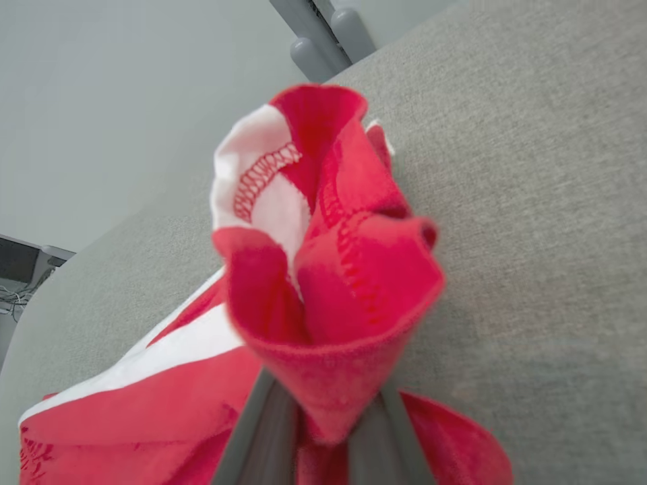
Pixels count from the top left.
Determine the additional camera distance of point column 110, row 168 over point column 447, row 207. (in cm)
about 59.2cm
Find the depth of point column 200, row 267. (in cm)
about 21.4cm
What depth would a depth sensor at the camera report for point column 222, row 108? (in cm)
about 61.1cm
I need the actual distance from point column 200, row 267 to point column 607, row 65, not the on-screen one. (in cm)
about 22.0cm
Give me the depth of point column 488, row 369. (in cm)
about 10.0cm
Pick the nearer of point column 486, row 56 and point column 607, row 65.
point column 607, row 65
